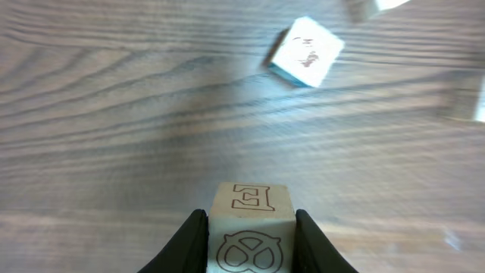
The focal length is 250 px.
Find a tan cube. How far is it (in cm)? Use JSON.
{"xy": [251, 214], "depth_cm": 8.4}
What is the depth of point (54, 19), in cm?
16.4
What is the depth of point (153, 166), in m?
0.185
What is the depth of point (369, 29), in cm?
17.5
